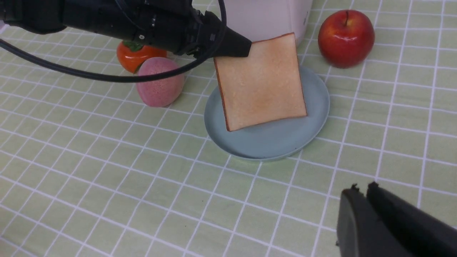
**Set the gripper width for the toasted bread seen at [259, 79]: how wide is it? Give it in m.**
Around 0.108 m

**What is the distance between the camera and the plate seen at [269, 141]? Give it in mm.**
Around 458 mm

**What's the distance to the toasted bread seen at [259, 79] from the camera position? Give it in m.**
Around 0.431 m

